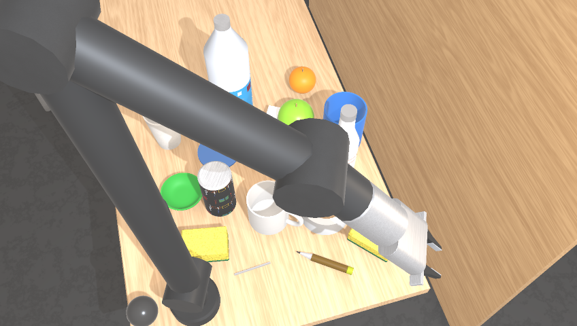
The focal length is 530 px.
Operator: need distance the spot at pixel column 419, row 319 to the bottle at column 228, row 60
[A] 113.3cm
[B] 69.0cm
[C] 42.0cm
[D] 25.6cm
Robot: [A] 113.3cm
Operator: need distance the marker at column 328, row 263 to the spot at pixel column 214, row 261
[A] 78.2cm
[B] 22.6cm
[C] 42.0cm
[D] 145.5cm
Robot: [B] 22.6cm
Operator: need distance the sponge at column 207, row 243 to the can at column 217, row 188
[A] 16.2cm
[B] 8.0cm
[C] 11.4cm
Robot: [C] 11.4cm
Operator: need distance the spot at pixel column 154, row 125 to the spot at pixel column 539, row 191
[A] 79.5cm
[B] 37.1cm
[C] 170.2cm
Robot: [A] 79.5cm
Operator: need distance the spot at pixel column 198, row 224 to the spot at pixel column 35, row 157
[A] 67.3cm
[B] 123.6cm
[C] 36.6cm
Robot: [B] 123.6cm
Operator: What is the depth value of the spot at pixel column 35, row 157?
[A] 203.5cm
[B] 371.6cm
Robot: [A] 203.5cm
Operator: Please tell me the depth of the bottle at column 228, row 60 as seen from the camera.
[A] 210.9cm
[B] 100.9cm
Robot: [B] 100.9cm
